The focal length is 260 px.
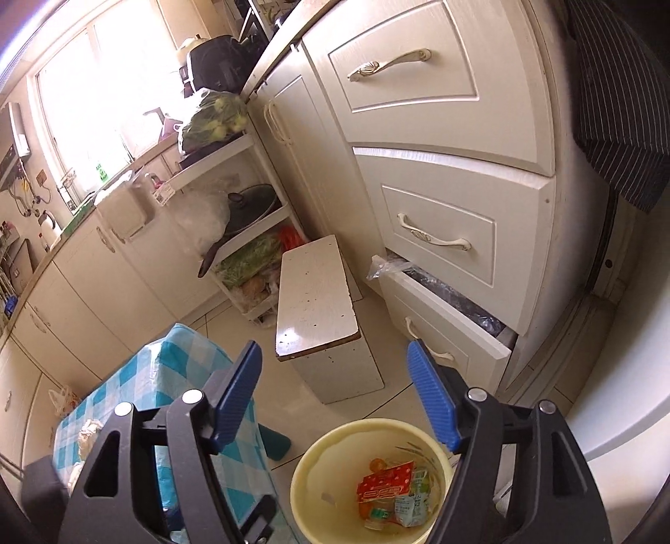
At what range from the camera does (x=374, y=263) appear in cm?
52.0

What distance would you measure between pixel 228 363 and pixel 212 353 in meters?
0.047

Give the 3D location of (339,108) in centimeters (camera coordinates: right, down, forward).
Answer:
(0.7, -26.8, 33.8)

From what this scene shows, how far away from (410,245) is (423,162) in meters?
0.171

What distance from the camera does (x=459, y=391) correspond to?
76mm

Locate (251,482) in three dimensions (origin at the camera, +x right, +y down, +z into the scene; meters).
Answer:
(-0.126, 0.305, 0.285)

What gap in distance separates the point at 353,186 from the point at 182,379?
0.459 metres

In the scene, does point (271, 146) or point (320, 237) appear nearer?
point (271, 146)

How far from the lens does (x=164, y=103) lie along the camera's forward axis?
37.84 inches

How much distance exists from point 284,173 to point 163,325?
90.5cm

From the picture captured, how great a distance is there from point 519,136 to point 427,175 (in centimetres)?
14.4

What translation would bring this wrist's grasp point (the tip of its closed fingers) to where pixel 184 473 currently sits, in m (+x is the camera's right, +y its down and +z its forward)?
(-0.037, 0.010, -0.089)

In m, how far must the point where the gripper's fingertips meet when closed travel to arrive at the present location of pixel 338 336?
0.336

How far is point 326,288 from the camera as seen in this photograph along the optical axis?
57.1 centimetres

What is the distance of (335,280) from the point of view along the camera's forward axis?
1.895ft

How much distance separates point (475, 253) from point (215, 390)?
30.5 centimetres

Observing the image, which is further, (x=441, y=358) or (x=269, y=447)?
(x=269, y=447)

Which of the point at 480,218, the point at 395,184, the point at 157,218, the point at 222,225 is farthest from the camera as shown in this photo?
the point at 157,218

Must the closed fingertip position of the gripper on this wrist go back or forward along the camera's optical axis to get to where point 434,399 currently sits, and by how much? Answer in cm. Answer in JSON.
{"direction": "back", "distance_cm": 4.9}

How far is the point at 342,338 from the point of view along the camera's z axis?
45.4cm

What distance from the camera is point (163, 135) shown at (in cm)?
92.9

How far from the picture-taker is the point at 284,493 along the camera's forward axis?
0.463 metres

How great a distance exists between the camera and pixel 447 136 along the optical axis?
20.9 cm

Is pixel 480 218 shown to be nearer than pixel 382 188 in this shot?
Yes

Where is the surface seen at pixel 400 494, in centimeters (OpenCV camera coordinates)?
(11.9, 38.7, 33.5)

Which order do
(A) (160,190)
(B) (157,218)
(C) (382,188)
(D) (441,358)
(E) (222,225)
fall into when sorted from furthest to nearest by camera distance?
(B) (157,218), (E) (222,225), (A) (160,190), (D) (441,358), (C) (382,188)

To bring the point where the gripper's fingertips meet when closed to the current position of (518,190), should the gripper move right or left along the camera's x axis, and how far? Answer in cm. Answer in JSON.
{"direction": "right", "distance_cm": 16.2}
